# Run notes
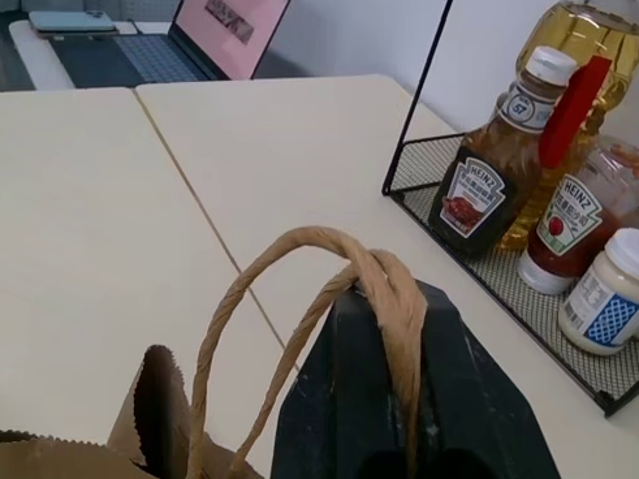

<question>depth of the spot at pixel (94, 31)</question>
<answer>1.080 meters.</answer>
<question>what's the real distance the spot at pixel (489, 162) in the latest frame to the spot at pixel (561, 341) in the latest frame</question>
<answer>About 0.172 meters.</answer>
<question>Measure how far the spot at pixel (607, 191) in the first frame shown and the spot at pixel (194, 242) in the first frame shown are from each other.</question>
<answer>0.350 meters</answer>
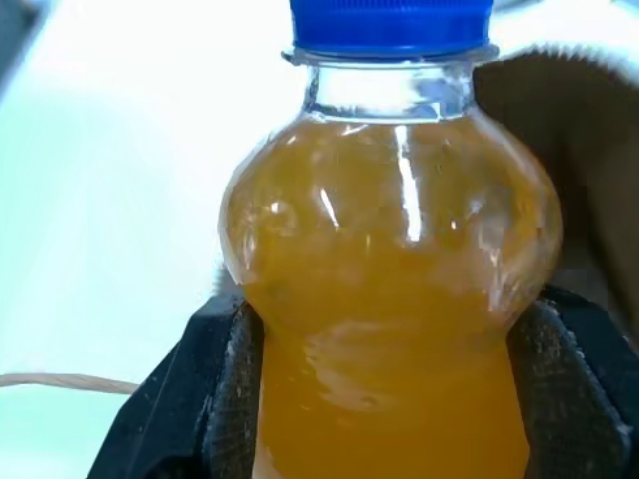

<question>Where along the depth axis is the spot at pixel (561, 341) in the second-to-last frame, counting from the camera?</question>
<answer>0.448 meters or so.</answer>
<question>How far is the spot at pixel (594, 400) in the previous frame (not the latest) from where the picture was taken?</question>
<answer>The spot at pixel (594, 400) in the previous frame (not the latest) sits about 0.405 meters away.</answer>
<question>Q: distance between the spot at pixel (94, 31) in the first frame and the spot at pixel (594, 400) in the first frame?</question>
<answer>Roughly 1.118 meters.</answer>
